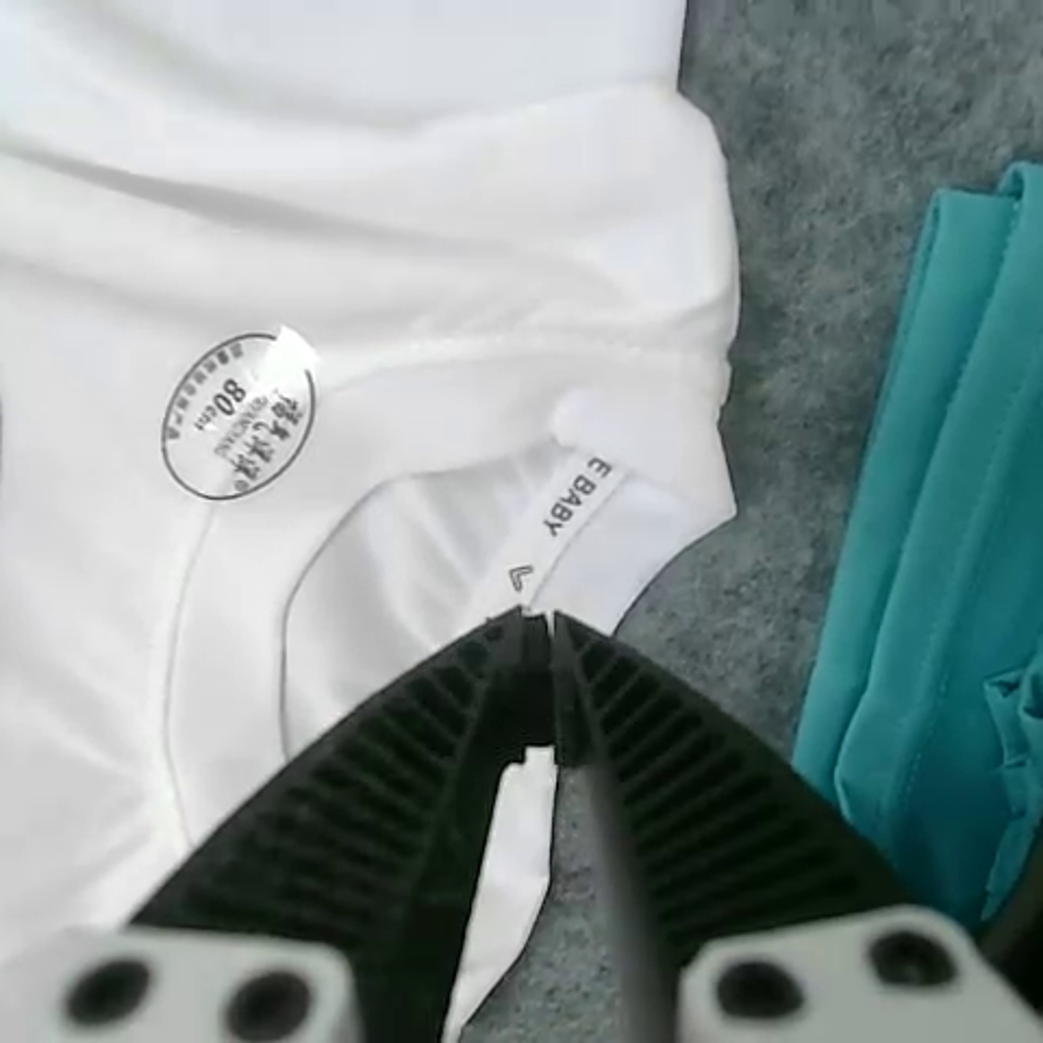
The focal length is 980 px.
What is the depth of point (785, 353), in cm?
16.5
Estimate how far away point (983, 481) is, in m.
0.165
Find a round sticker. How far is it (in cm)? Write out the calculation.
Position in the image: (237, 411)
Edge pixels: (175, 481), (310, 346)
Size in the image = √((310 − 175)² + (481 − 346)²) = 191 px
Real size ≈ 3.4 cm
Distance = focal length × real size / size in the image = 980 × 3.4 / 191 = 17.4 cm
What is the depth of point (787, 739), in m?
0.191
